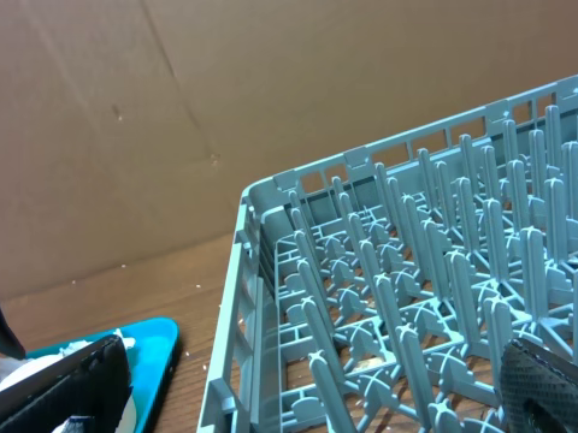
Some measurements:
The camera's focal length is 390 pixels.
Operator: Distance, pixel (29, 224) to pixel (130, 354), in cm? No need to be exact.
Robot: 36 cm
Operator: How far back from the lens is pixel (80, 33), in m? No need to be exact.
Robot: 0.53 m
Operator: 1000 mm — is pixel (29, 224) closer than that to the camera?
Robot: yes
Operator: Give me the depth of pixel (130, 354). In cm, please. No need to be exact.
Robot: 44 cm
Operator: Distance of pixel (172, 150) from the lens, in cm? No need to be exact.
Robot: 60 cm
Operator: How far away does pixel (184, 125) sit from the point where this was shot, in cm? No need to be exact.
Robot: 58 cm
